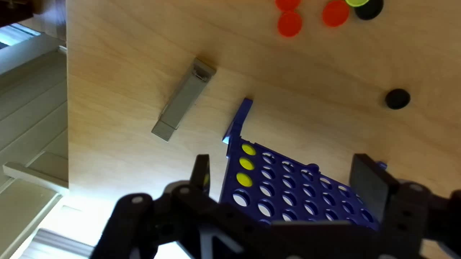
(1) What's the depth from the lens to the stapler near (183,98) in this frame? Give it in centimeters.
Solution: 39.4
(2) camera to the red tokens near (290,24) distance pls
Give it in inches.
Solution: 13.7
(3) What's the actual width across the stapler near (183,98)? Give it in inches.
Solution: 1.3
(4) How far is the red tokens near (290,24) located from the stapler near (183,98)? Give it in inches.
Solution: 7.1
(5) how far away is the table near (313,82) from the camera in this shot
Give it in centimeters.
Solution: 39.5
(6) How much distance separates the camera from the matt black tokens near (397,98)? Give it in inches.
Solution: 15.1
